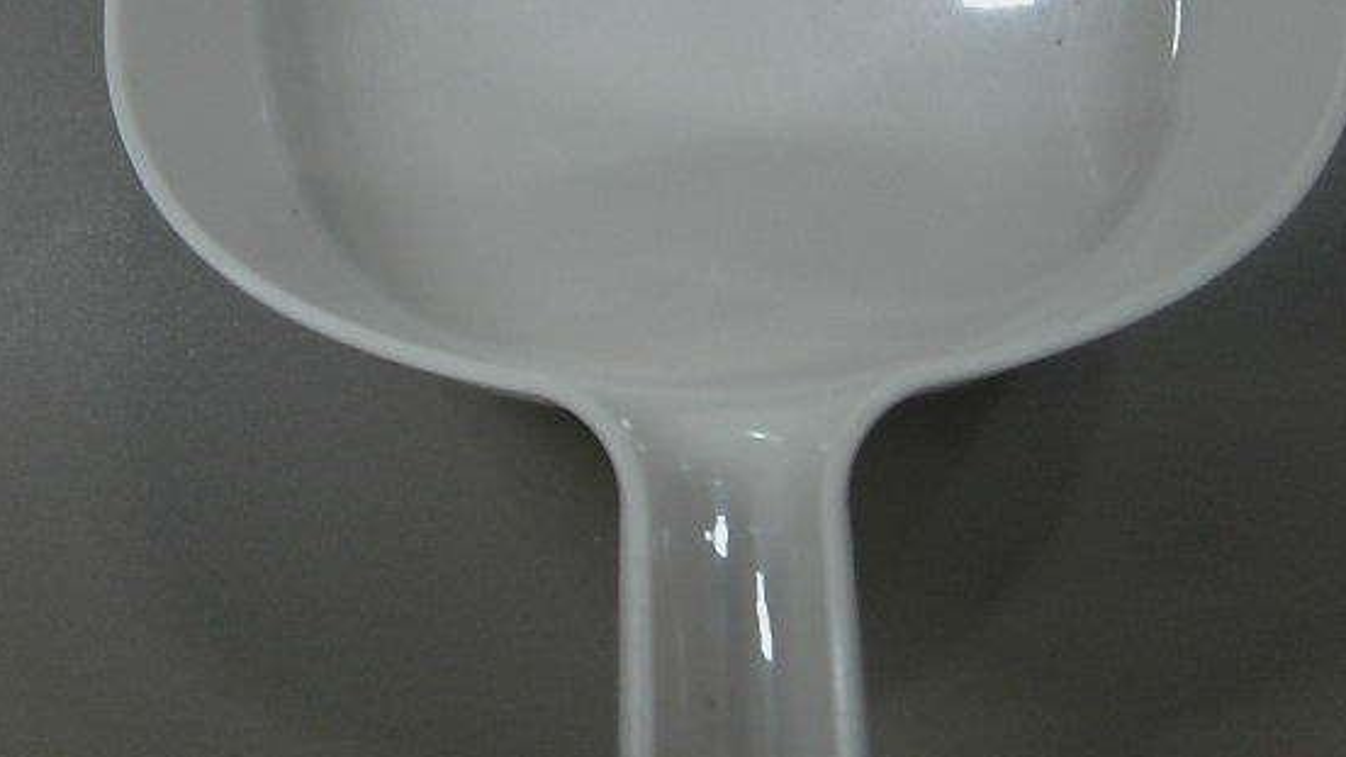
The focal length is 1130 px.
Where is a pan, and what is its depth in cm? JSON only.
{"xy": [726, 59], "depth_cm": 25.0}
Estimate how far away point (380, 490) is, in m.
0.241
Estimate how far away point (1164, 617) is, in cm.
22.1
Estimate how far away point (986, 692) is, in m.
0.218
